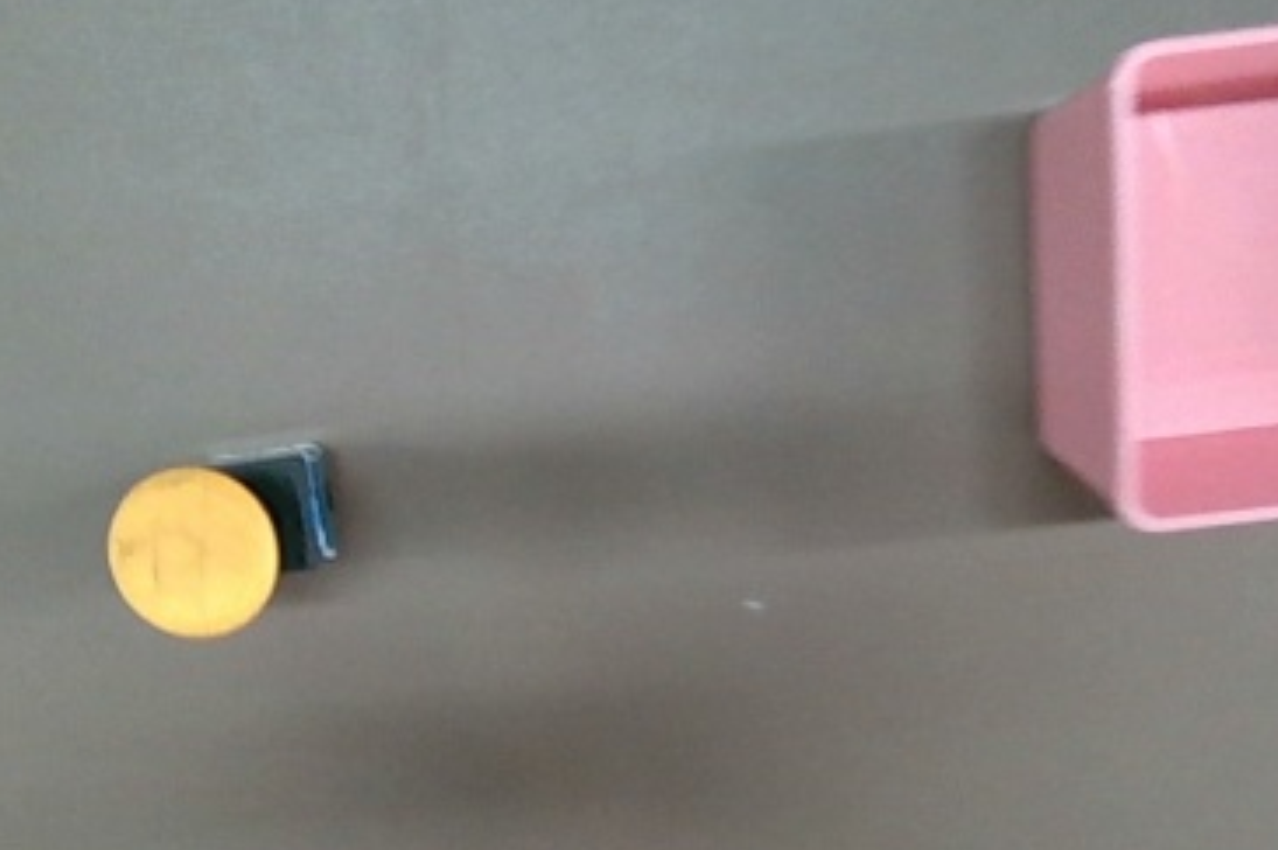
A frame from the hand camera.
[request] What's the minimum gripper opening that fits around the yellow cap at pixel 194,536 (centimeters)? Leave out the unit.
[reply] 3.8
